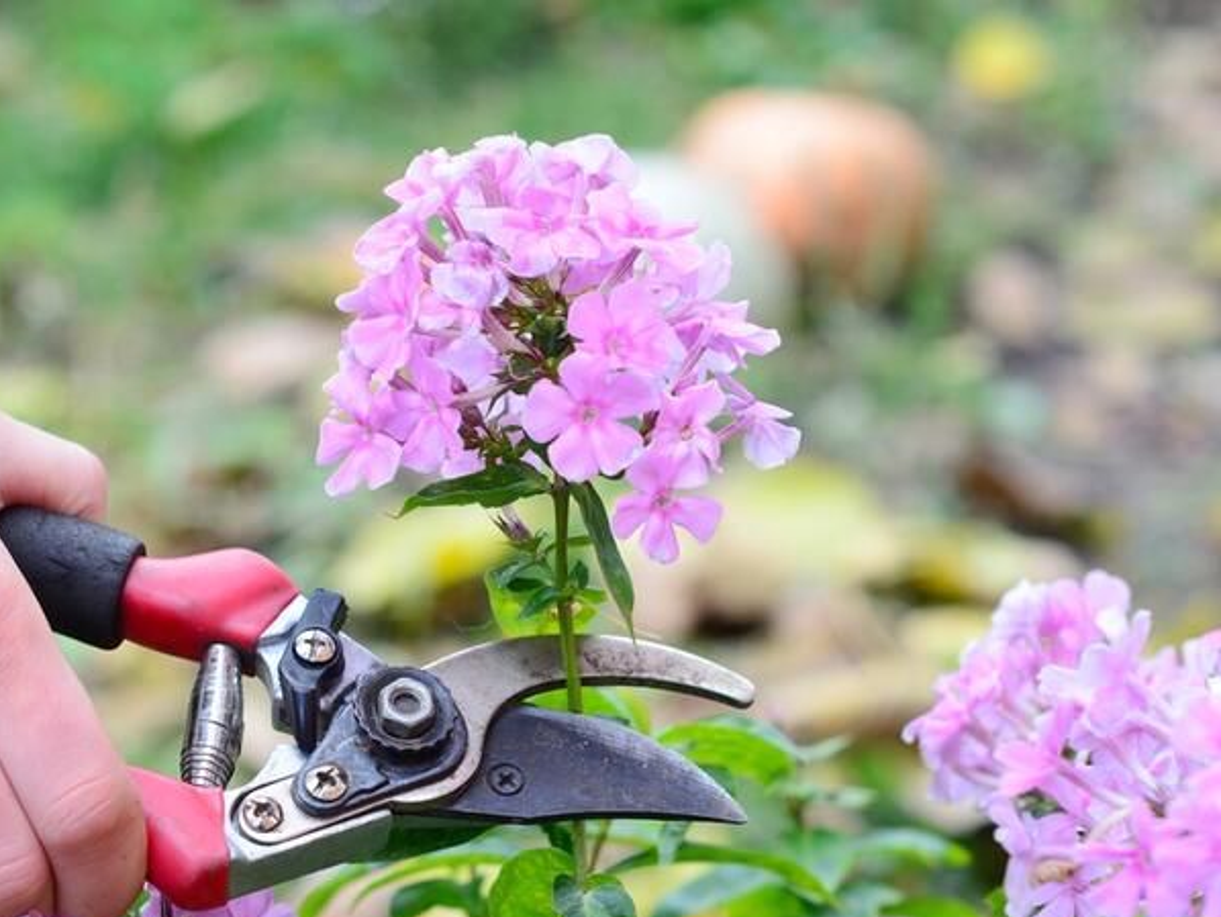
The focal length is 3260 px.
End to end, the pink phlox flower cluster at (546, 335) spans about 0.087 metres.
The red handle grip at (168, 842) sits 0.598 metres from the camera.
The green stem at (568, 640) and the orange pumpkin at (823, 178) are 1.228 metres apart.
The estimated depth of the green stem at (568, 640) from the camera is 0.623 metres.
